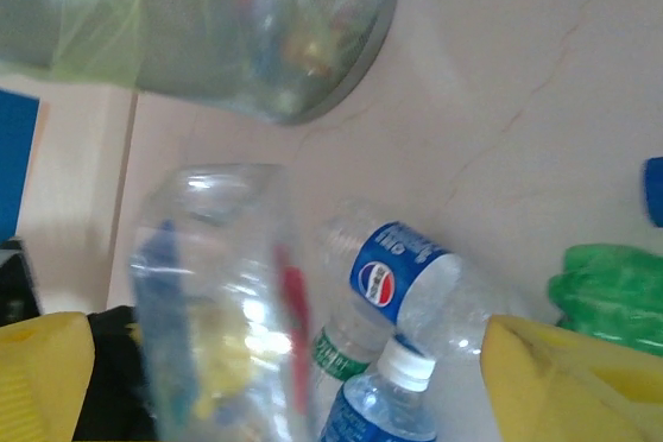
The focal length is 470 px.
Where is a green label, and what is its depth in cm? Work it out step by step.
Pixel: (326, 354)
Edge pixels: (314, 343), (356, 374)
Apparent span = sqrt((356 - 314)**2 + (374 - 343)**2) = 52 px
Real span ~ 3.4 cm
Distance from the camera = focal length * real span / apparent span = 470 * 3.4 / 52 = 30.7 cm
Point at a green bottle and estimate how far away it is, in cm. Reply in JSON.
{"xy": [608, 288], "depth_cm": 20.0}
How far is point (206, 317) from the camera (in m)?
0.129
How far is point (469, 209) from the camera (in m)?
0.306
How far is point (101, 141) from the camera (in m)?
0.776
